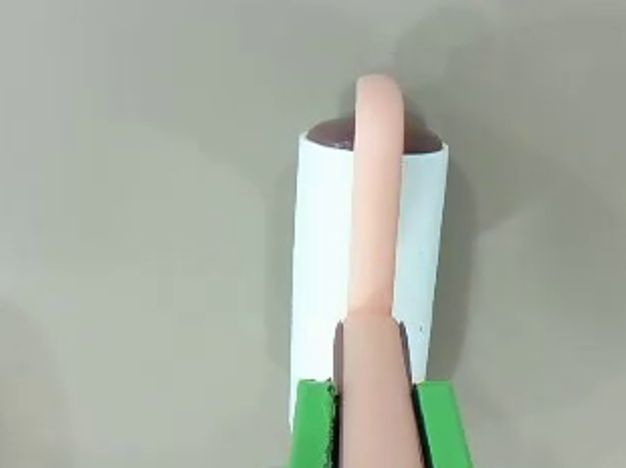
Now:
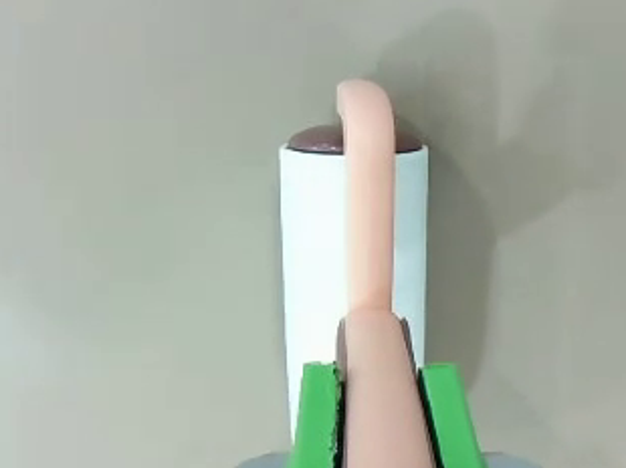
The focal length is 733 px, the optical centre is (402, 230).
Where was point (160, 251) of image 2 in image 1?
[587, 271]
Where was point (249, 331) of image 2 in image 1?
out of view
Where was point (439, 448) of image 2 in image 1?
on the gripper
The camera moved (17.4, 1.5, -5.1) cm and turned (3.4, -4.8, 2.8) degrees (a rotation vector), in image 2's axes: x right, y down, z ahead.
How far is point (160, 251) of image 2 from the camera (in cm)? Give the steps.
Match in image 1: (587, 271)
Lens distortion: too large to triangulate
Depth ~ 27.5 cm
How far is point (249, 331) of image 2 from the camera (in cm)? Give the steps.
Match in image 1: out of view, so can't triangulate
Depth ~ 27.2 cm
